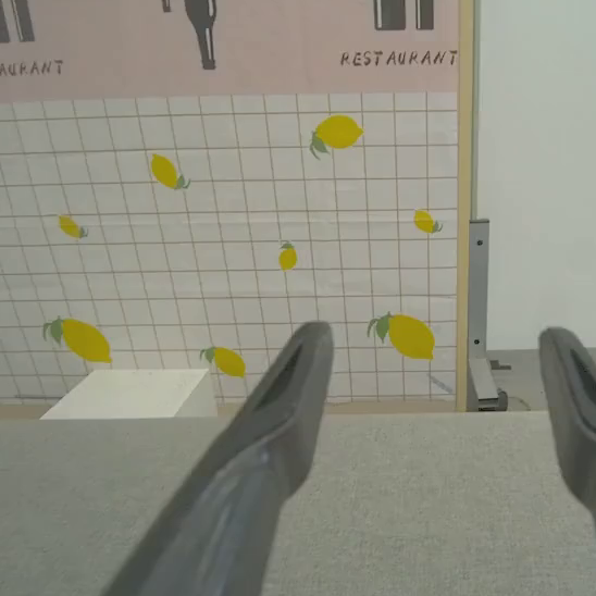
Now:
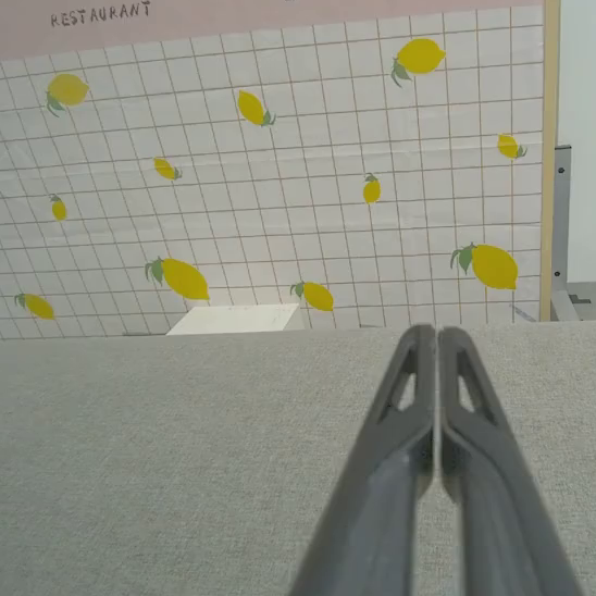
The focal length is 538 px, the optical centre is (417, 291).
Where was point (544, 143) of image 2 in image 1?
[459, 219]
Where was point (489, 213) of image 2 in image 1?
[406, 284]
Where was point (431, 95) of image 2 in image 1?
[348, 169]
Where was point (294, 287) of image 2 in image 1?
[204, 352]
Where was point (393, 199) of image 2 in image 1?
[309, 267]
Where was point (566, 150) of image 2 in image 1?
[484, 224]
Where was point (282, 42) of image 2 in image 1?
[199, 109]
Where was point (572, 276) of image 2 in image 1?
[491, 344]
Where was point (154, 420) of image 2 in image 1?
out of view
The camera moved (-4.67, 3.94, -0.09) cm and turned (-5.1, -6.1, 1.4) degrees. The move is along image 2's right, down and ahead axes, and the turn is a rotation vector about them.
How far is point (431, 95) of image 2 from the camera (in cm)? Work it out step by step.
In image 1: (348, 169)
Lens distortion: small
Without the rotation = (348, 169) rotated by (5.1, 6.1, -1.4) degrees = (401, 120)
Parallax in x = 401 − 431 = -30 px
Pixels from centre = 401 − 417 = -16 px
Depth = (focal length × move right − pixels from centre × move ahead) / parallax = (538 × (-4.67) − (-16) × (-0.09)) / (-30) = (-2512.46 − 1.44) / (-30) = -2513.9 / (-30) = 83.8 cm
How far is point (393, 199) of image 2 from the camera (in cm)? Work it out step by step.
In image 1: (309, 267)
Lens distortion: small
Without the rotation = (309, 267) rotated by (5.1, 6.1, -1.4) degrees = (366, 221)
Parallax in x = 366 − 393 = -27 px
Pixels from centre = 366 − 417 = -51 px
Depth = (focal length × move right − pixels from centre × move ahead) / parallax = (538 × (-4.67) − (-51) × (-0.09)) / (-27) = (-2512.46 − 4.59) / (-27) = -2517.05 / (-27) = 93.2 cm
